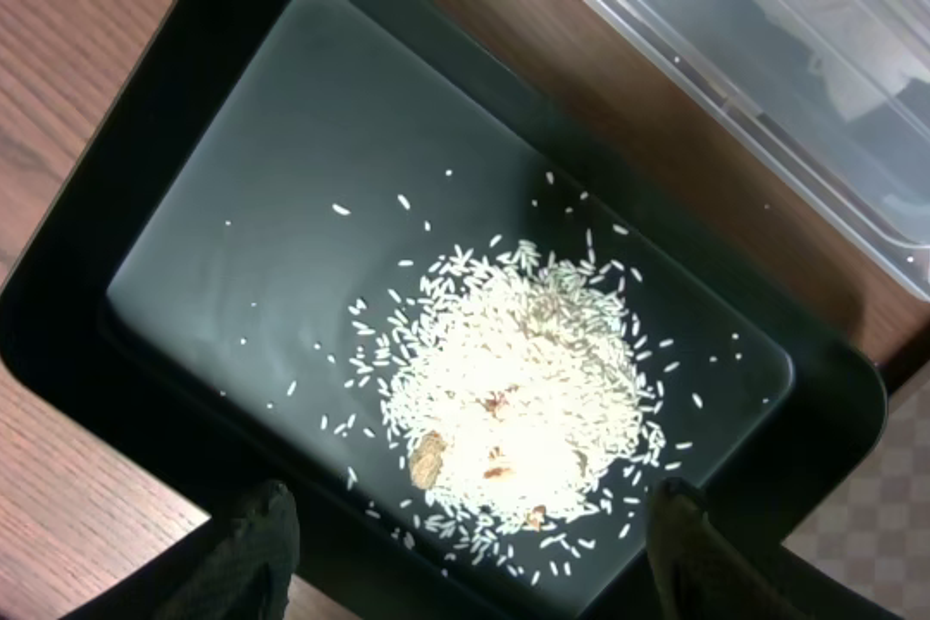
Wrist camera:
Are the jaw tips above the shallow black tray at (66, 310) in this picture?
no

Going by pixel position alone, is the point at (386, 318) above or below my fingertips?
above

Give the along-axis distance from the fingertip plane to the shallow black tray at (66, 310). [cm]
12.4 centimeters

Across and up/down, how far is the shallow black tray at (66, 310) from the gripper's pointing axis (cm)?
left 15.6 centimeters, down 2.3 centimeters

